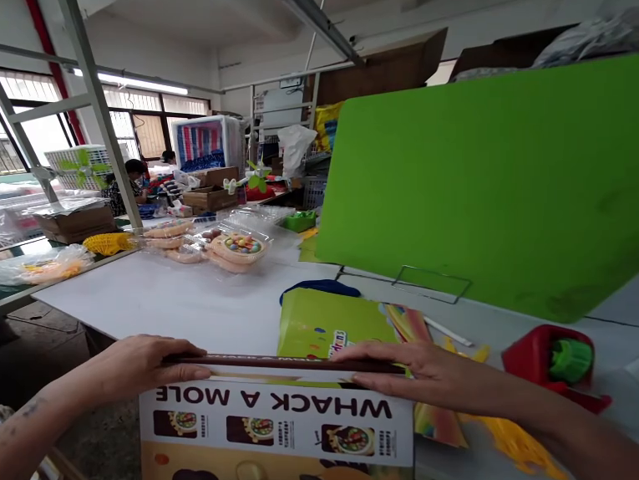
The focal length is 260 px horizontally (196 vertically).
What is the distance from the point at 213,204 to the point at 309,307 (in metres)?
1.14

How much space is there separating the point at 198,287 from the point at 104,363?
0.58 m

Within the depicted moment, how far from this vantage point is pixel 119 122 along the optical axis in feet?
15.12

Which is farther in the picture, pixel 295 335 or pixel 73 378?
pixel 295 335

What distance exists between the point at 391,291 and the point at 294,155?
78.86 inches

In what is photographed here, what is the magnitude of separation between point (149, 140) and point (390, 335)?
6.04m

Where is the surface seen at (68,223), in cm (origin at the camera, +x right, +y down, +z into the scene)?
(-118.0, -13.6, 95.2)

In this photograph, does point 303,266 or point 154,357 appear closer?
point 154,357

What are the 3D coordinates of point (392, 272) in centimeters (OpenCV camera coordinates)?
(20.5, 13.7, 93.2)

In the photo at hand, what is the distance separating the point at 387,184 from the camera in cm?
78.5

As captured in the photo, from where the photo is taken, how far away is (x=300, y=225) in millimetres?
1364

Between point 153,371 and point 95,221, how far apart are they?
1.43 meters

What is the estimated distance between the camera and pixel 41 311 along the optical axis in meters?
1.20

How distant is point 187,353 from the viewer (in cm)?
24.6

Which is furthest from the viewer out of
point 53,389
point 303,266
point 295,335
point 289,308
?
point 303,266

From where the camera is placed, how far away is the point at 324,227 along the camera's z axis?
2.980ft

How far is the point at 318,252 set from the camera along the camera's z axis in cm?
97.2

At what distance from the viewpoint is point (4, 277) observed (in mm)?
583

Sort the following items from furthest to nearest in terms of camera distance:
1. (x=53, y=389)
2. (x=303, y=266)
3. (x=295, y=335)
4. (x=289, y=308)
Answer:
(x=303, y=266) > (x=289, y=308) > (x=295, y=335) > (x=53, y=389)

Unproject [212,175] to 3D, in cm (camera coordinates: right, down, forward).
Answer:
(-73.1, -62.5, 180.3)

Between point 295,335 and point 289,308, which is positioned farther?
point 289,308

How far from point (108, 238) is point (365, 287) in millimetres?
1019

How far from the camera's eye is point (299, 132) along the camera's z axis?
232.6 cm
